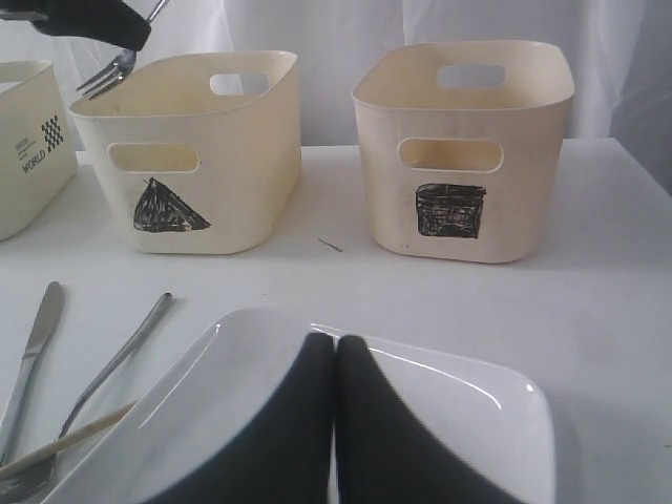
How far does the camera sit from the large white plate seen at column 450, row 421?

~300 mm.

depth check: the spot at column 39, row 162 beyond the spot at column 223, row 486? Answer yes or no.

Yes.

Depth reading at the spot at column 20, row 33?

~709 mm.

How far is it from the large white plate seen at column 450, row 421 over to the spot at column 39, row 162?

~512 mm.

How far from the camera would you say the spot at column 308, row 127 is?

~712 mm.

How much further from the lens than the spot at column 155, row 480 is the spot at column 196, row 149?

~119 mm.

